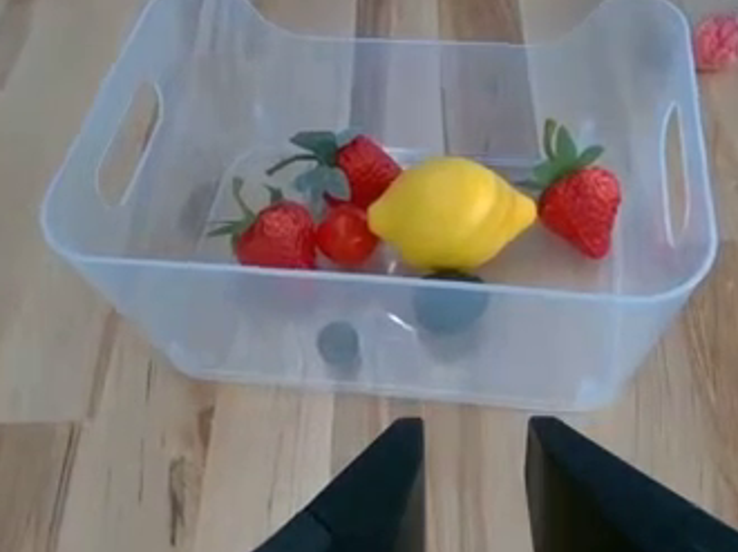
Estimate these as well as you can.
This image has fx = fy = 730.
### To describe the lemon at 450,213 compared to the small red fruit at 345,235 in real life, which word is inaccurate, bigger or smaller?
Smaller.

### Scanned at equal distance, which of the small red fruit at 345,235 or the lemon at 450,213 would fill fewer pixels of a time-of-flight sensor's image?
The small red fruit.

